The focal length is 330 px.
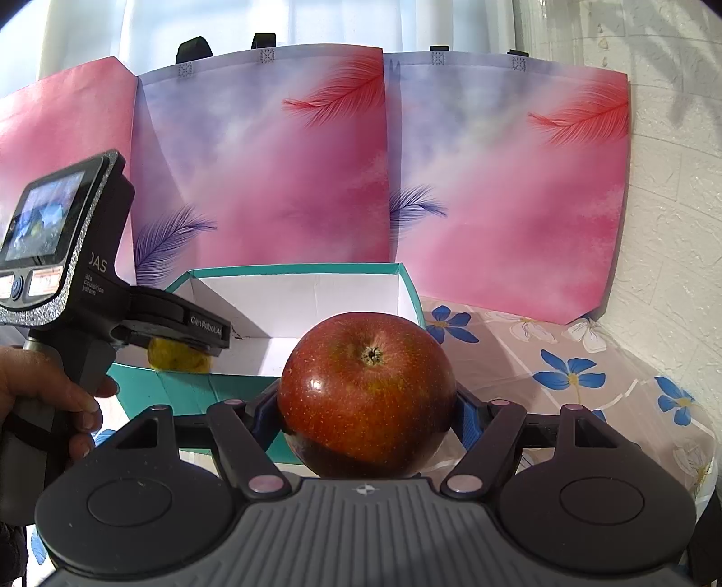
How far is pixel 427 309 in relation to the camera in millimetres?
517

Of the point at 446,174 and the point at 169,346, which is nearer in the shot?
the point at 169,346

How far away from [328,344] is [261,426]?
0.034 meters

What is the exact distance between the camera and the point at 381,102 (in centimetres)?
43.0

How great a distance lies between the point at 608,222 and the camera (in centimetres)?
37.0

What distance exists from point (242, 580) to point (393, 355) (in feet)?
0.254

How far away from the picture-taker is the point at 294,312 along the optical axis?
0.431 metres

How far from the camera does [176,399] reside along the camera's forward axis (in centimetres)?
23.6

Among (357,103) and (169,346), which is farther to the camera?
(357,103)

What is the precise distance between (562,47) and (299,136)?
447 millimetres

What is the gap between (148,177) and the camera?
0.382 m

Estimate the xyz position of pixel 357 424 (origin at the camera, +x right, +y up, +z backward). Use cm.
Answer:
(-0.2, -3.4, -9.2)

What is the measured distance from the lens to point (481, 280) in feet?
1.647

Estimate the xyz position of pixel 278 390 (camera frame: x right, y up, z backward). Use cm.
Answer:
(-2.9, -2.9, -10.9)

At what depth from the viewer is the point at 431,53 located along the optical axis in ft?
1.272

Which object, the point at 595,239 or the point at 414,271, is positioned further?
the point at 414,271

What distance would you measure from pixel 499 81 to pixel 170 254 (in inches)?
21.38

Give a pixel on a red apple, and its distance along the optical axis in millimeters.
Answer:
(366, 393), 94 millimeters
